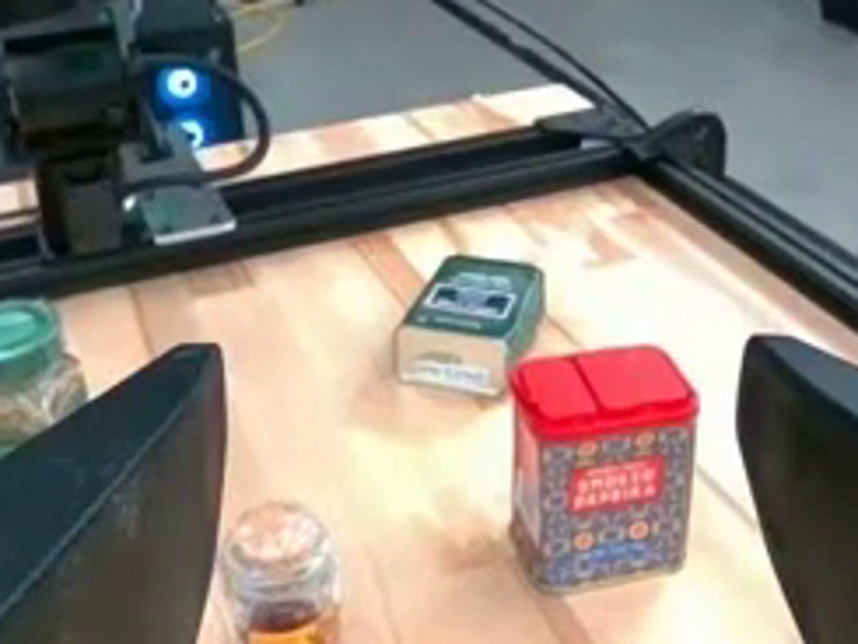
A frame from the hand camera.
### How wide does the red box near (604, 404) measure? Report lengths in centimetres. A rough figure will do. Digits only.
7

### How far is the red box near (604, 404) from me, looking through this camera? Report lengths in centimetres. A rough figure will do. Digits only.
42

